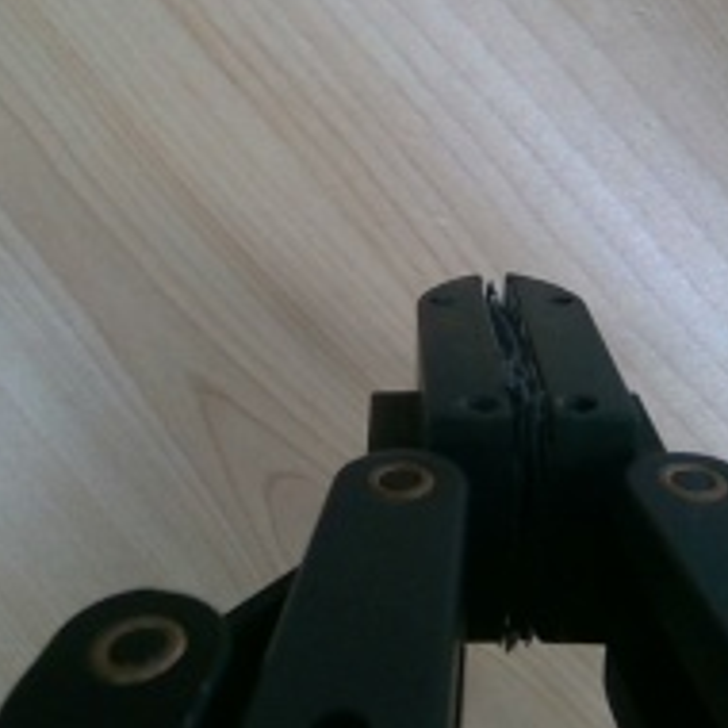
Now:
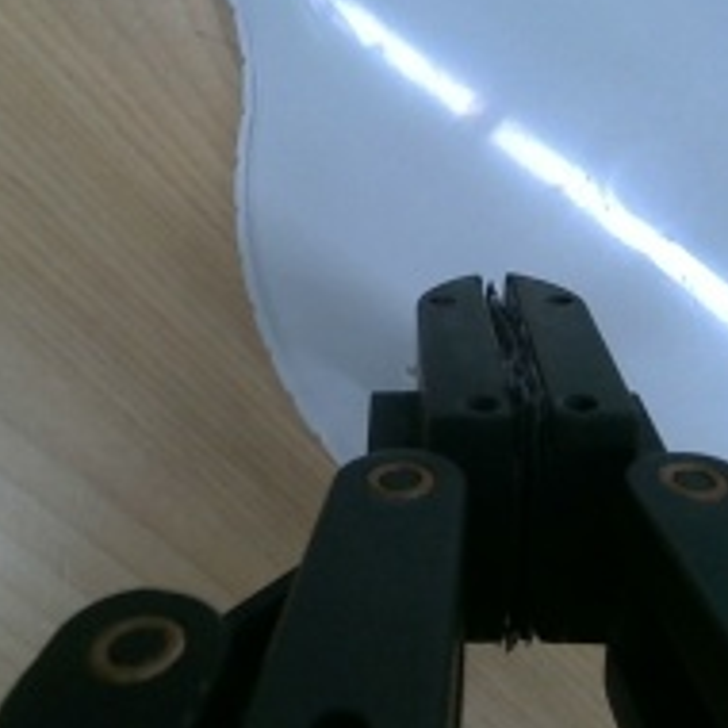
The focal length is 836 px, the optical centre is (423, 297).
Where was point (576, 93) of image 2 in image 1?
out of view
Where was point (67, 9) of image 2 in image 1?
out of view
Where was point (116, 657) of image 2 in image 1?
on the gripper
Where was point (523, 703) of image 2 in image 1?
out of view
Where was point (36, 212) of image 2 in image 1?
out of view
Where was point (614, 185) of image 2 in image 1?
out of view
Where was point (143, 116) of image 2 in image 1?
out of view
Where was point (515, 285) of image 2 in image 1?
on the gripper
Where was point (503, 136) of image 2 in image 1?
out of view
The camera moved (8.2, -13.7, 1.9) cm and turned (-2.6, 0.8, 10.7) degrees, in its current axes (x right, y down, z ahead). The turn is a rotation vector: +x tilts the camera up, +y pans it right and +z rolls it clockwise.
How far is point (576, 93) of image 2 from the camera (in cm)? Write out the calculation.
Match in image 1: out of view, so can't triangulate
Estimated depth ≈ 17.2 cm
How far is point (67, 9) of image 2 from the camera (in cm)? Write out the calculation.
Match in image 1: out of view, so can't triangulate
Estimated depth ≈ 18.2 cm
